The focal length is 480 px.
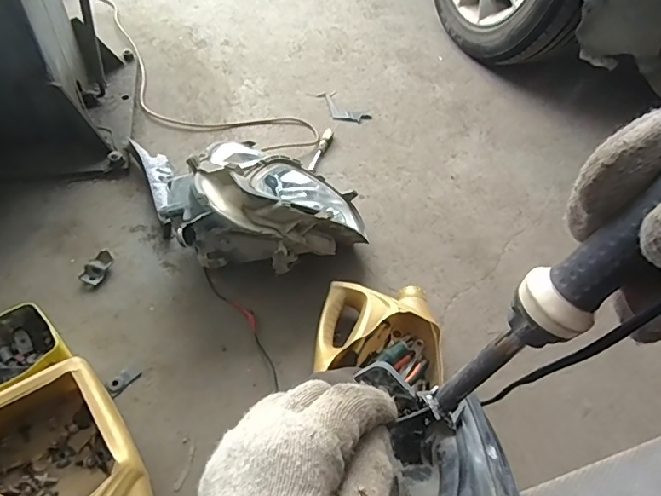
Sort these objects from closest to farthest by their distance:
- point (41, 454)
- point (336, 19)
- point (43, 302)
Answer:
point (41, 454) → point (43, 302) → point (336, 19)

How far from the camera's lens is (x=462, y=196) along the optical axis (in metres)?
1.141

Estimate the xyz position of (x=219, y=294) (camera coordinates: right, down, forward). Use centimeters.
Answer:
(-21.2, 8.9, 91.8)

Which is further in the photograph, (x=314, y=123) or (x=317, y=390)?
(x=314, y=123)

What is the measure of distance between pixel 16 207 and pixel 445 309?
919 mm

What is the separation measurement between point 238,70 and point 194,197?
0.740 meters

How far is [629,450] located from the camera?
2.518ft

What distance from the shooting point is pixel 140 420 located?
29.90 inches

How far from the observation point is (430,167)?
119.5cm

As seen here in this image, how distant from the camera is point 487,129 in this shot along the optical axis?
52.01 inches

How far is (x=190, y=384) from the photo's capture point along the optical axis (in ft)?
2.658

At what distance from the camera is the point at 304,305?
925 millimetres

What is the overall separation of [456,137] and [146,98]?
2.734 feet

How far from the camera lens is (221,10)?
64.42 inches

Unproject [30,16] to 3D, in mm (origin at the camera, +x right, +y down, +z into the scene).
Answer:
(-589, -454, 943)

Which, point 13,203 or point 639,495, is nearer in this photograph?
point 639,495

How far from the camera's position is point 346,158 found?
1.197 metres

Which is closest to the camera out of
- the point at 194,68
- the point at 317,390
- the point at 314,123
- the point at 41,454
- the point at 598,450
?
the point at 317,390

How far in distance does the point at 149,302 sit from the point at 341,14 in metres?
1.246

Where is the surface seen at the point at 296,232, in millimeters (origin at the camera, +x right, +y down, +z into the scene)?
(-59, -27, 839)

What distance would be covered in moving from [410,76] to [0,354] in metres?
1.248

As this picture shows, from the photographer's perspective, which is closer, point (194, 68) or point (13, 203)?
point (13, 203)

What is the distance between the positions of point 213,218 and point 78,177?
0.486 m
